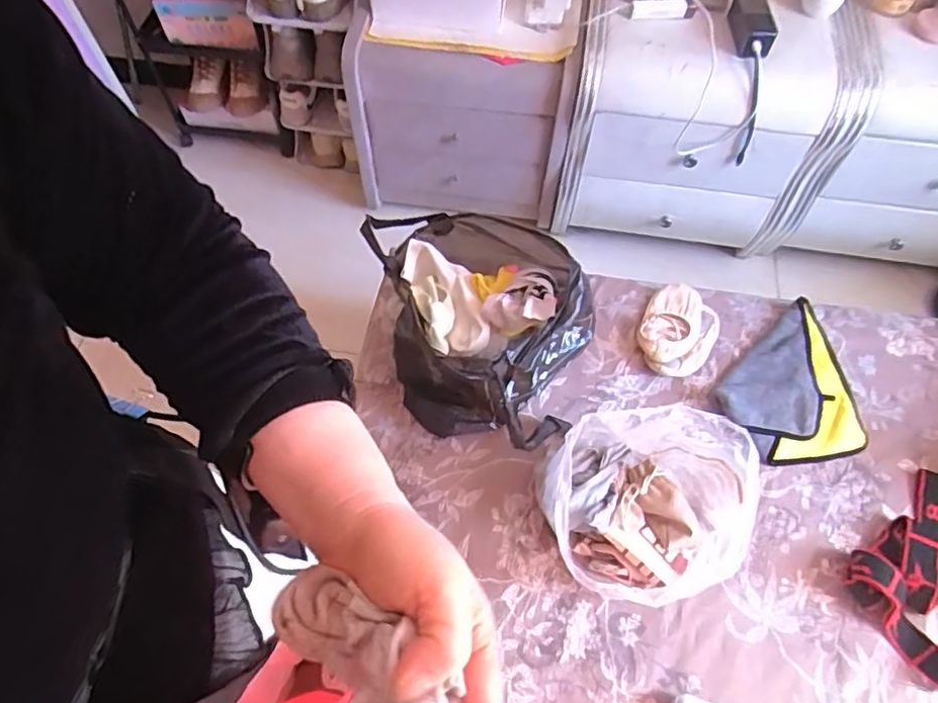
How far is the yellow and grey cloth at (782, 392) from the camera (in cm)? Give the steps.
Endpoints: (785, 307), (858, 453)
Actual span: about 24.1 cm
Span in pixels = sqrt((858 - 785)^2 + (453 - 307)^2) = 163 px
Focal length: about 600 px
Distance from the camera = focal length * actual span / span in pixels = 600 * 24.1 / 163 = 88.7 cm
